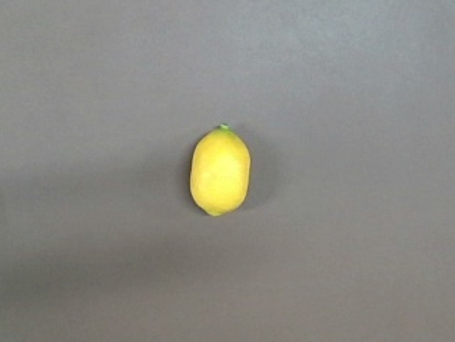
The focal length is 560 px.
how wide the lemon is? Answer in centimeters. No need to be exact. Answer in JSON. Answer: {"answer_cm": 6}
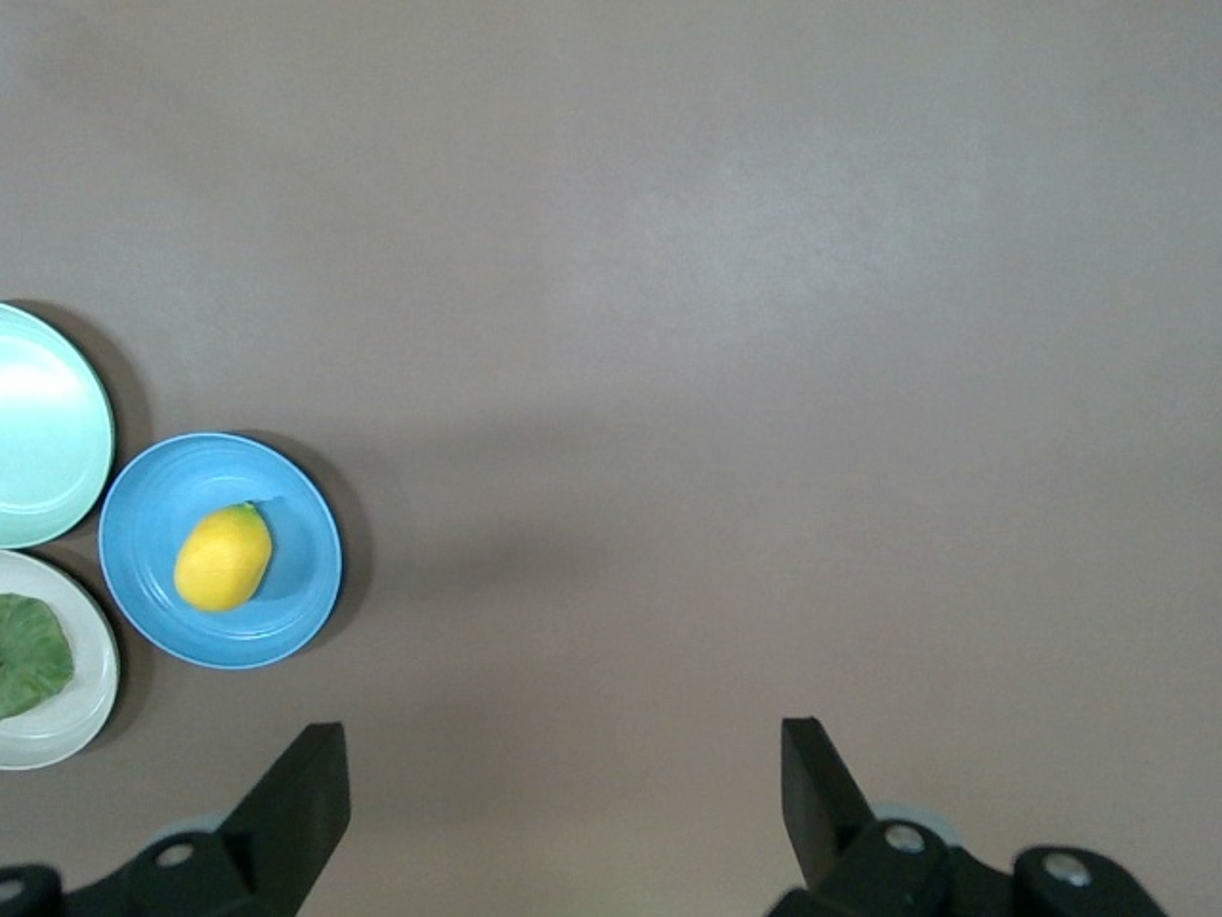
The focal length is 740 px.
how wide the blue plate at pixel (193, 476) is? Answer in centimeters. No need to be exact. Answer in JSON. Answer: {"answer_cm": 20}
